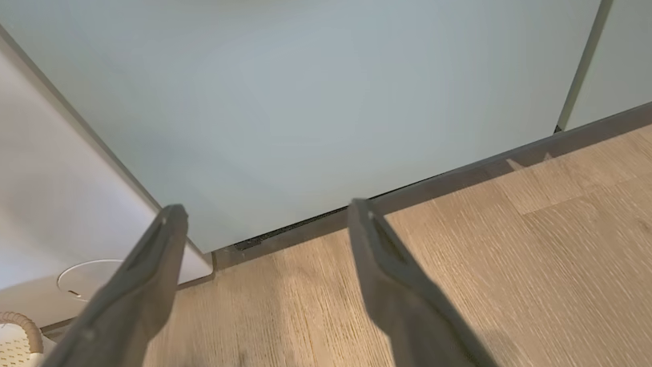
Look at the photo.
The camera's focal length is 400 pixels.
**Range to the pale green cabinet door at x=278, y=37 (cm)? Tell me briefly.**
The camera sees the pale green cabinet door at x=278, y=37 at a depth of 26.5 centimeters.

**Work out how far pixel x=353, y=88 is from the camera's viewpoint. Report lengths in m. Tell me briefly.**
Pixel x=353, y=88 appears at a camera distance of 0.323 meters.

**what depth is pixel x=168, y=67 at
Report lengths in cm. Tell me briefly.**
The distance between the lens and pixel x=168, y=67 is 25.5 centimeters.

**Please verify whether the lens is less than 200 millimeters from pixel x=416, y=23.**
no

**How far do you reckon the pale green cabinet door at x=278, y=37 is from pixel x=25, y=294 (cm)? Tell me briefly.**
Straight-line distance, the pale green cabinet door at x=278, y=37 to pixel x=25, y=294: 42.1 centimeters.

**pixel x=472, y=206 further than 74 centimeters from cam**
no

